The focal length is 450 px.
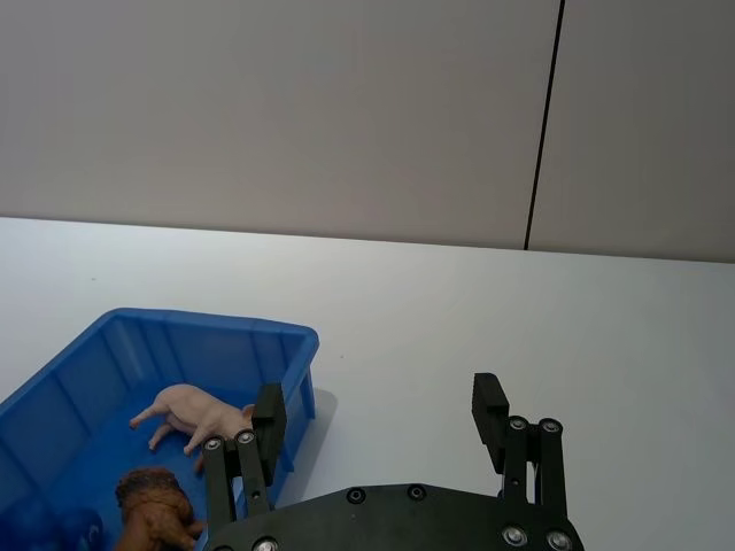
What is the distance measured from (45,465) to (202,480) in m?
0.107

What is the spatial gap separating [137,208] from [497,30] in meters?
0.521

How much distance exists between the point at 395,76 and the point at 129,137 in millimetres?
356

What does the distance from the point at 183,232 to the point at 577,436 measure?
1.761ft

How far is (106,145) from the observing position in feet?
1.952

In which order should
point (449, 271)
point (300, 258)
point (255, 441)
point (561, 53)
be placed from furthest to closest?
point (300, 258)
point (449, 271)
point (561, 53)
point (255, 441)

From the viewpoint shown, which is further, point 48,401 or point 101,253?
point 101,253

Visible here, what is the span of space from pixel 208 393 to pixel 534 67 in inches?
16.71

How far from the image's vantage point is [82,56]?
53.4 cm

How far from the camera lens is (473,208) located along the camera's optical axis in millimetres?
531

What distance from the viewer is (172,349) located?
1.183ft

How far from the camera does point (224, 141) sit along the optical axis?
0.556 meters

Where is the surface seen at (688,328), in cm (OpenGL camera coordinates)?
(29.4, -4.8, -40.9)

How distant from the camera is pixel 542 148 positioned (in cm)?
47.5

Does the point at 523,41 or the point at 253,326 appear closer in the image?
the point at 253,326

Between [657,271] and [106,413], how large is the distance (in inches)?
21.48

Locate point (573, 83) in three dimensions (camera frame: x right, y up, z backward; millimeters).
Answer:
(201, 187, -435)

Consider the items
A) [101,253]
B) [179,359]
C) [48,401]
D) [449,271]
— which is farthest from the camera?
[101,253]

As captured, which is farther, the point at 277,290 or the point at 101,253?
the point at 101,253

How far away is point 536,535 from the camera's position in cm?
10.4

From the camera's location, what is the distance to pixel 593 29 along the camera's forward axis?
16.08 inches

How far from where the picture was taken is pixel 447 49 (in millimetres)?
448

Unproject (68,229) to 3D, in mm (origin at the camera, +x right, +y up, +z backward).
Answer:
(-433, 68, -652)
